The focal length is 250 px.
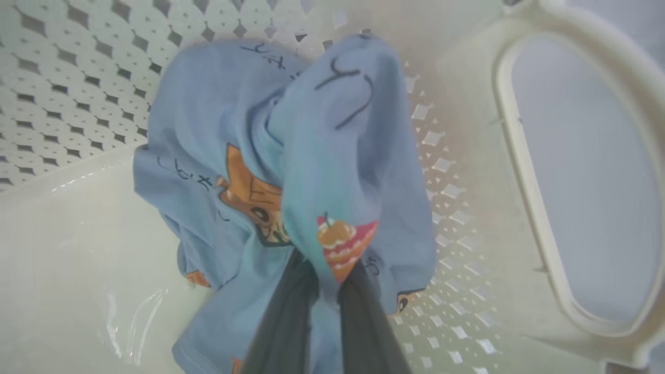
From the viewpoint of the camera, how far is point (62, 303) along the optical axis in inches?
6.39

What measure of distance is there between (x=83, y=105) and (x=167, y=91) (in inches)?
1.85

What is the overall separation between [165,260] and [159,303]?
3.0cm

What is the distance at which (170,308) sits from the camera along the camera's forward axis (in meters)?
0.18

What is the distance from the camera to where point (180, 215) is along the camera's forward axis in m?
0.13

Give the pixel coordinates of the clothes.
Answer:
(337, 156)

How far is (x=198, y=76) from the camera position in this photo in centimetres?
10.3

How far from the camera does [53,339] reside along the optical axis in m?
0.16

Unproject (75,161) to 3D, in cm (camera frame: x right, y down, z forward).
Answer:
(-15.5, -2.4, 15.2)

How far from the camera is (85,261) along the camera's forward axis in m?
0.17

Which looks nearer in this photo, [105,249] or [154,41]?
[154,41]

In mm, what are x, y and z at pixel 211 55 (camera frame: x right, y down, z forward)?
(-48, -60, 104)

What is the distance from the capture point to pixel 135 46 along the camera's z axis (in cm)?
9.9

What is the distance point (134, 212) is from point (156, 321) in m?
0.08

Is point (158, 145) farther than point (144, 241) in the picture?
No

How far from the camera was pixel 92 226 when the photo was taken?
0.17 meters

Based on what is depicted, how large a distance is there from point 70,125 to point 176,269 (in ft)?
0.35

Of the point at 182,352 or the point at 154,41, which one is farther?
the point at 182,352
